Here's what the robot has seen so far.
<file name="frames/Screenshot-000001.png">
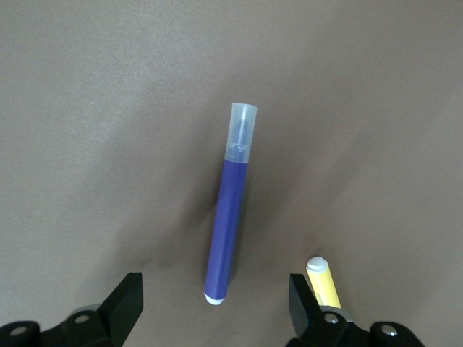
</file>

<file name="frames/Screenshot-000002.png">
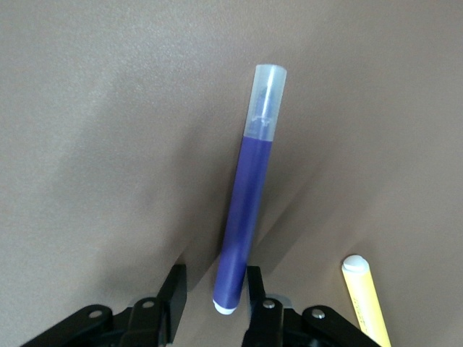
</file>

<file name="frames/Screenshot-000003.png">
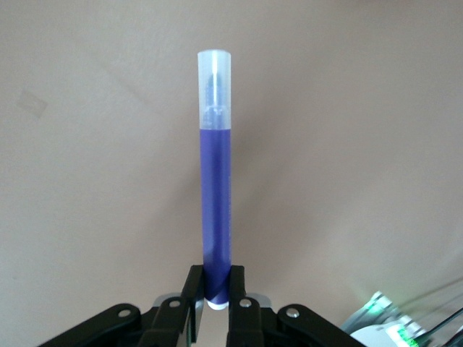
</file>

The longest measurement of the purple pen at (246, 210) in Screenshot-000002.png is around 5 inches.
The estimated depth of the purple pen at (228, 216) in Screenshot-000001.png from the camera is 7 inches.
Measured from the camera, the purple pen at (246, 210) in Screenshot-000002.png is 6 inches away.
